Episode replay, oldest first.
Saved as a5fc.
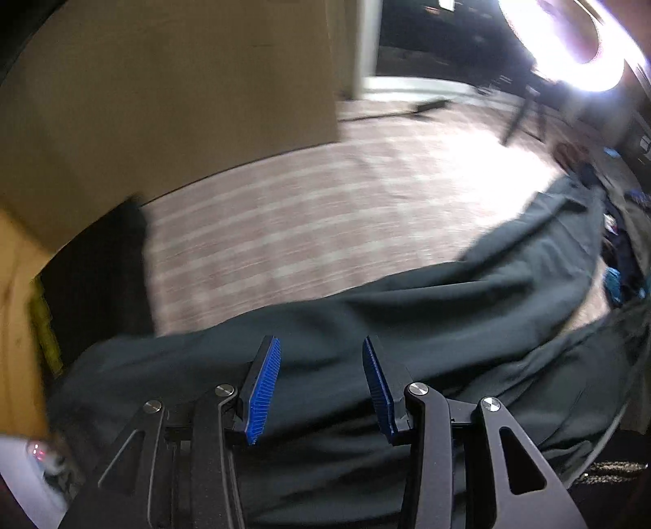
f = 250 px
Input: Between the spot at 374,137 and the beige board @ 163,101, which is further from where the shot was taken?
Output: The spot at 374,137 lies farther out.
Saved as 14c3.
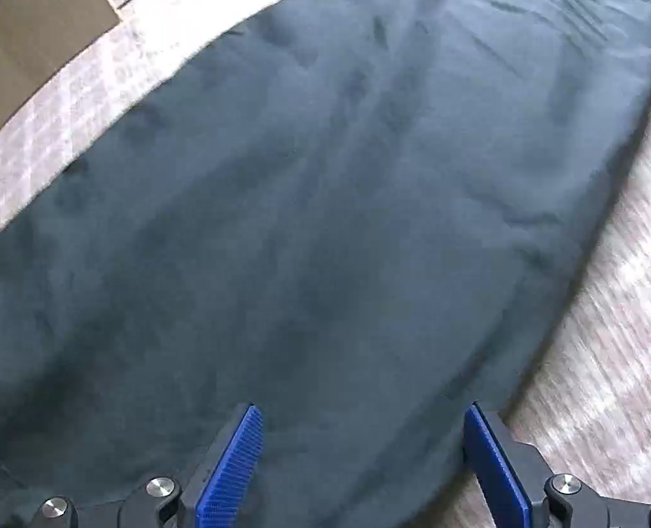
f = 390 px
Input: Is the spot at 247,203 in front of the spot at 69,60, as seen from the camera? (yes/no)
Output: Yes.
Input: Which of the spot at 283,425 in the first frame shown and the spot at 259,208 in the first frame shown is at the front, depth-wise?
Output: That would be the spot at 283,425 in the first frame shown.
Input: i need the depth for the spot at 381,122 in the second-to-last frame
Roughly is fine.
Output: Roughly 31 cm from the viewpoint.
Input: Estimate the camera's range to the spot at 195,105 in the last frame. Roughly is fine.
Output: Depth: 22 cm.
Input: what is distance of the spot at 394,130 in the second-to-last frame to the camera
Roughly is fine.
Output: Roughly 30 cm from the viewpoint.
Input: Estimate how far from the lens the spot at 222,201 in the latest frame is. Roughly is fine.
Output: The camera is 19 cm from the spot at 222,201 in the latest frame.
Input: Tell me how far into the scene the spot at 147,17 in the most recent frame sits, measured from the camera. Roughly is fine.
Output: Its depth is about 29 cm.
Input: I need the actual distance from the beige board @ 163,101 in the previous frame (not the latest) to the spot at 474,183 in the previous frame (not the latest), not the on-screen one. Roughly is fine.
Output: About 39 cm.
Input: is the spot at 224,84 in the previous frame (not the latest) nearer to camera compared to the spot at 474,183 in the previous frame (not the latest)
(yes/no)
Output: Yes.
